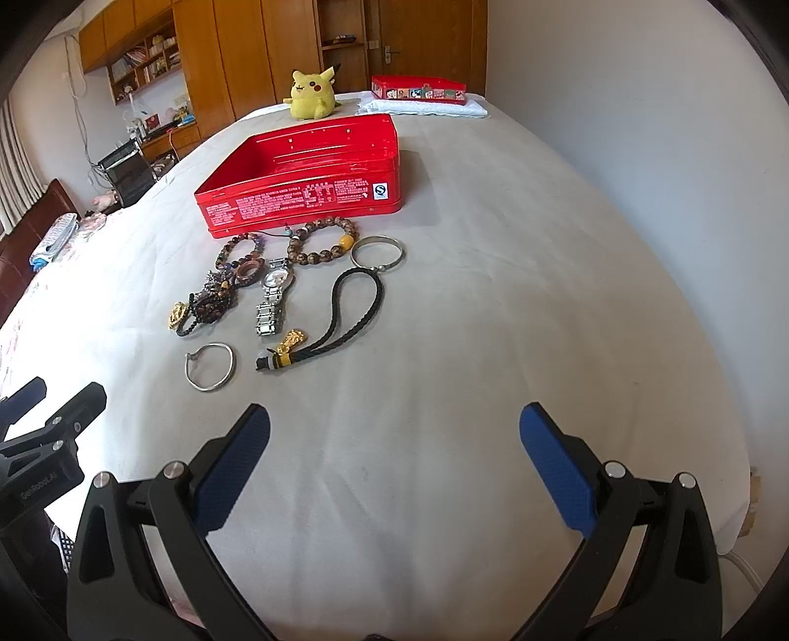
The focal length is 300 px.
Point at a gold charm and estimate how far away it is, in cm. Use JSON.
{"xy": [294, 337], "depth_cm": 22.2}
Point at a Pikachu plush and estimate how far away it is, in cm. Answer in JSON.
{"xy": [310, 98], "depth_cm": 61.4}
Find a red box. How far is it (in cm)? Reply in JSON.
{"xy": [300, 174], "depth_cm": 27.9}
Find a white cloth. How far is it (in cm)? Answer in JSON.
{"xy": [395, 508], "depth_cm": 14.6}
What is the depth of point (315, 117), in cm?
67.0
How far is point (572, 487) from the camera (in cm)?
6.4
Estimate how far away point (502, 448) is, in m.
0.17
